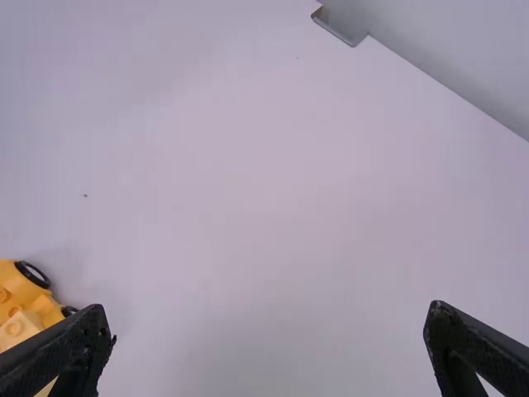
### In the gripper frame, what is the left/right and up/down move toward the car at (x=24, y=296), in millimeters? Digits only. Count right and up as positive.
[-163, -78]

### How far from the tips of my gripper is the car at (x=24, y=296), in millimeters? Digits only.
204

